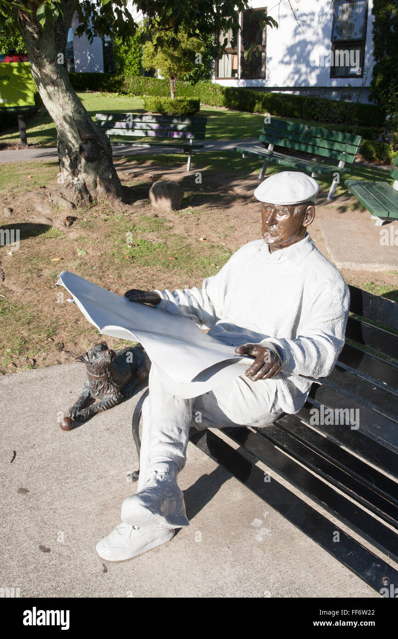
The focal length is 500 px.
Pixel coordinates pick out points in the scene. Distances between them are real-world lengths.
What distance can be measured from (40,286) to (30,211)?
2.48m

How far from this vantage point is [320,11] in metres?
19.6

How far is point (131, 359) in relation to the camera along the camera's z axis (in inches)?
138

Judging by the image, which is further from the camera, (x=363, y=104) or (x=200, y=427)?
(x=363, y=104)

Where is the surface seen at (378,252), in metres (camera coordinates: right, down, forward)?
(2.11, -0.78, 5.90)

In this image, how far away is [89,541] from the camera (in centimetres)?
233

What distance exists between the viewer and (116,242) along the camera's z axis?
622 cm

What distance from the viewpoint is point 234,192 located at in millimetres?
8414

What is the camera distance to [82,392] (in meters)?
3.40

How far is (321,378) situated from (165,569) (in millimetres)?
1118

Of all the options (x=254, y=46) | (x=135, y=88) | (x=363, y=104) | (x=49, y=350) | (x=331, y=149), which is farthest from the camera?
(x=135, y=88)

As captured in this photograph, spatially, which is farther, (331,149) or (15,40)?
(15,40)

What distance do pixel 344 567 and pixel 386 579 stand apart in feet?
1.59

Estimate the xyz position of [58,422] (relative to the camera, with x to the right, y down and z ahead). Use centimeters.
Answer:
(-89, 65, 319)

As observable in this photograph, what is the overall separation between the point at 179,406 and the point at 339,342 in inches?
29.9

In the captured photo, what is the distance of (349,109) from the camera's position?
1675cm

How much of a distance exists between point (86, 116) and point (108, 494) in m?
5.89

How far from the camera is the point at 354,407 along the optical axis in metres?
2.23

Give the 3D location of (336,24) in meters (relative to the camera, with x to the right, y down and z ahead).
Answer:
(5.29, -11.37, 19.39)

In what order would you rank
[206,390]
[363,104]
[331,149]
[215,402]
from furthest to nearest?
[363,104] → [331,149] → [215,402] → [206,390]

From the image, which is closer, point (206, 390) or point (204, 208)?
point (206, 390)

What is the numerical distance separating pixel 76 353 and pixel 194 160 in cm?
764

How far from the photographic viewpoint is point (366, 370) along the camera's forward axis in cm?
249
